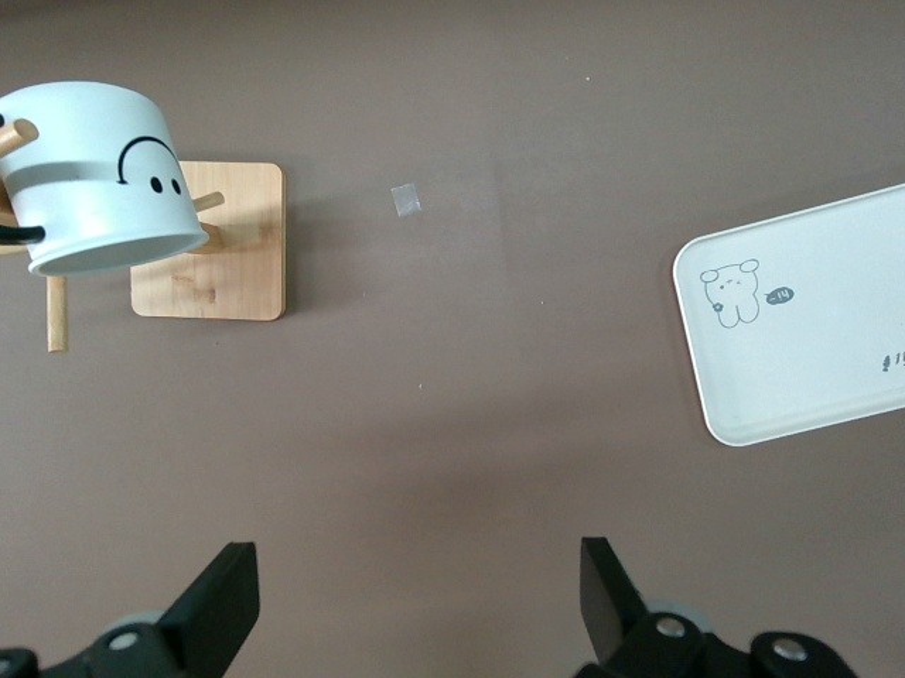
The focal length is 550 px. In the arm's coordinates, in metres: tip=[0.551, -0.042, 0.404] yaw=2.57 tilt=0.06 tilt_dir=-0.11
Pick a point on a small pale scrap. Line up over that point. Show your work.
Small pale scrap: at (406, 199)
Spot straight below the gripper: (468, 360)
Gap right in the image ≈ -0.061 m
Gap up in the image ≈ 0.164 m
Image right, in the arm's axes = (cos(yaw), sin(yaw)) = (cos(2.57), sin(2.57)) = (-0.841, 0.541)
Image up, in the arm's axes = (-sin(yaw), cos(yaw)) = (-0.541, -0.841)
Move = gap right * image right + gap up * image up = -0.061 * (-0.841, 0.541) + 0.164 * (-0.541, -0.841) = (-0.037, -0.171) m
Target = tip + move = (0.551, -0.042) + (-0.037, -0.171) = (0.514, -0.213) m
Length of the move = sqrt((-0.037)^2 + (-0.171)^2) = 0.175 m
Lined up before the move (within 0.02 m)? 0.175 >= 0.02, so no
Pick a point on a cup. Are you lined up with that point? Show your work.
Cup: at (101, 177)
Spot straight below the gripper: (468, 360)
Gap right in the image ≈ -0.182 m
Gap up in the image ≈ 0.139 m
Image right, in the arm's axes = (cos(yaw), sin(yaw)) = (cos(2.57), sin(2.57)) = (-0.841, 0.541)
Image up, in the arm's axes = (-sin(yaw), cos(yaw)) = (-0.541, -0.841)
Move = gap right * image right + gap up * image up = -0.182 * (-0.841, 0.541) + 0.139 * (-0.541, -0.841) = (0.078, -0.215) m
Target = tip + move = (0.551, -0.042) + (0.078, -0.215) = (0.629, -0.257) m
Length of the move = sqrt(0.078^2 + (-0.215)^2) = 0.229 m
Lined up (within 0.02 m)? 0.229 >= 0.02, so no
